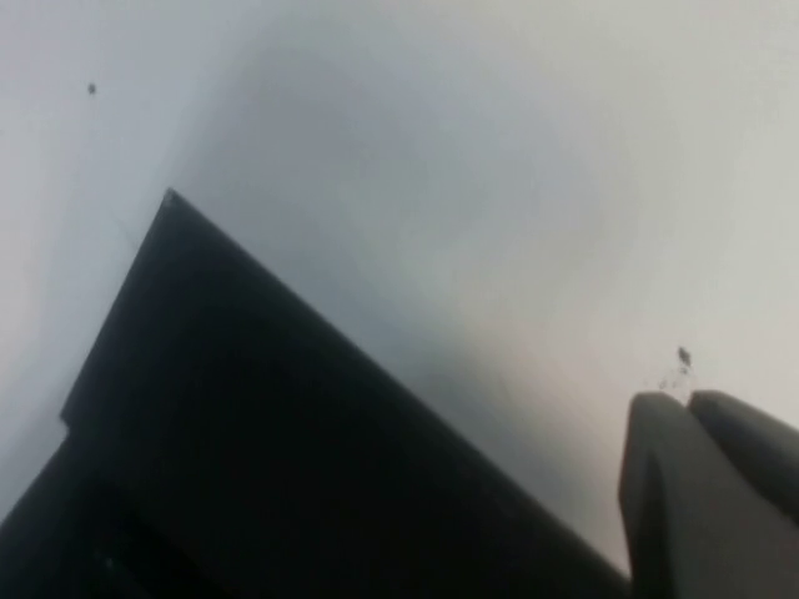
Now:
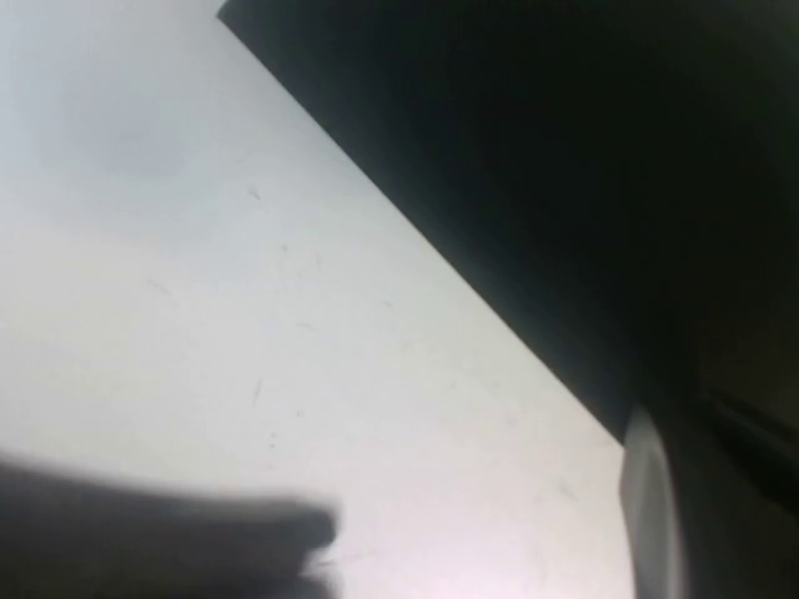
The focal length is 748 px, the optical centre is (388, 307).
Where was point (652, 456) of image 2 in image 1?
on the gripper
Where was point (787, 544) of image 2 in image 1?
on the gripper
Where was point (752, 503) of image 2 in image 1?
on the gripper
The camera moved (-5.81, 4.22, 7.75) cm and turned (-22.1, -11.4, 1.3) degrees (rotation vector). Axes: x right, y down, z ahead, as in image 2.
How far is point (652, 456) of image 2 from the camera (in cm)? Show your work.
Match in image 1: it moves with the camera, so can't triangulate
Estimated depth ≈ 10.6 cm
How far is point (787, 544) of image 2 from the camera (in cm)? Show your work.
Match in image 1: it moves with the camera, so can't triangulate
Estimated depth ≈ 7.4 cm
